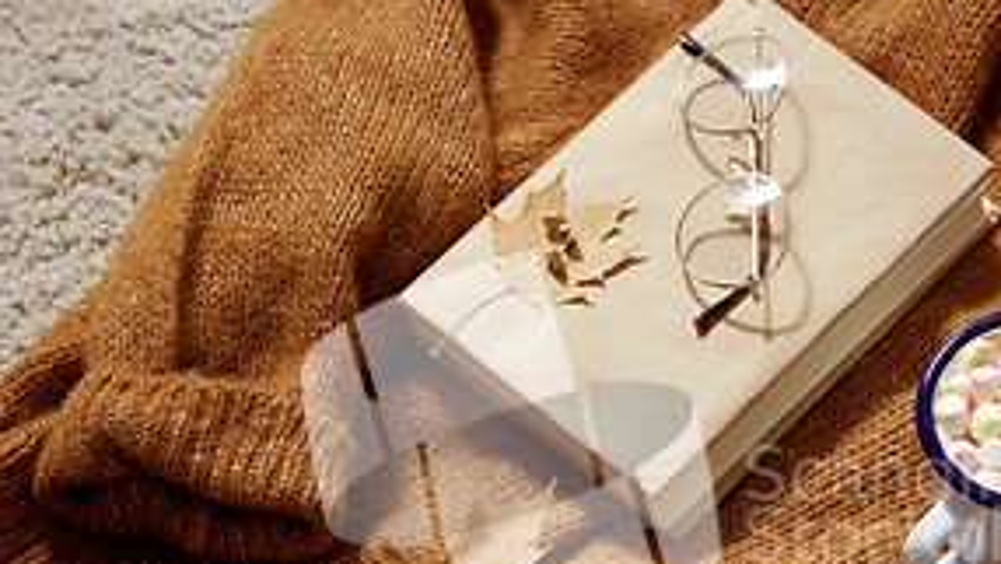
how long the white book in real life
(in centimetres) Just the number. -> 21.7
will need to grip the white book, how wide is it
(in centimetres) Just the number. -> 14.9
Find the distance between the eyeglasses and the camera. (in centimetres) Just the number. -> 92.9
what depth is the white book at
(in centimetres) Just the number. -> 92.2
